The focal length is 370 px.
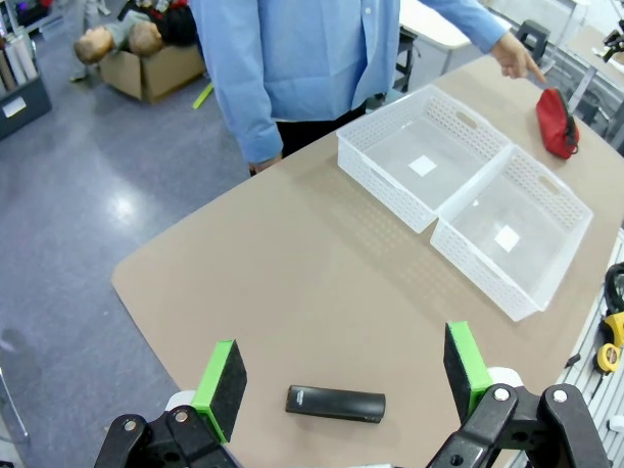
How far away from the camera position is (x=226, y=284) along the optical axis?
0.51 m

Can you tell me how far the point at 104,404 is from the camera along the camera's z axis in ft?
3.80

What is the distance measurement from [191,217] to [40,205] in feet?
5.46

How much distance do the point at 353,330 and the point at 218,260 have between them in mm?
220

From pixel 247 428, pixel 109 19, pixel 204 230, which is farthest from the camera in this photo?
pixel 109 19

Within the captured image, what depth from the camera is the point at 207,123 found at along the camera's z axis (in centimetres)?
201.0

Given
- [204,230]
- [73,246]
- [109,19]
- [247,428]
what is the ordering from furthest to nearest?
[109,19], [73,246], [204,230], [247,428]

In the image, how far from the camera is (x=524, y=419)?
0.300ft

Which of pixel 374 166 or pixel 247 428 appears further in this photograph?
pixel 374 166

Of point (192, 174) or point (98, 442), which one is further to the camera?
point (192, 174)

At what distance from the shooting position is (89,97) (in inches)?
84.00

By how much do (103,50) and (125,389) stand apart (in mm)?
1881

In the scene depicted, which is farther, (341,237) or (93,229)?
(93,229)

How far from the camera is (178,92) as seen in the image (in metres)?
2.16

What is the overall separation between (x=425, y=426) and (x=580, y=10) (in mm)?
4259

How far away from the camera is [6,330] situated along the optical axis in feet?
4.08

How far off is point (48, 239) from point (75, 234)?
16.3cm

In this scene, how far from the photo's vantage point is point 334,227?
1.911 ft

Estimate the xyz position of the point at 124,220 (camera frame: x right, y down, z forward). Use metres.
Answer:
(-0.899, -0.067, 1.621)

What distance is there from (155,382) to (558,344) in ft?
4.24

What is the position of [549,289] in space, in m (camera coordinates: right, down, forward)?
(0.362, 0.084, 0.480)

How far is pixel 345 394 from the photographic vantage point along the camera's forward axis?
1.332 feet

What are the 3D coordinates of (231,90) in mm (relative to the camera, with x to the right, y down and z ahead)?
(-135, -240, 580)
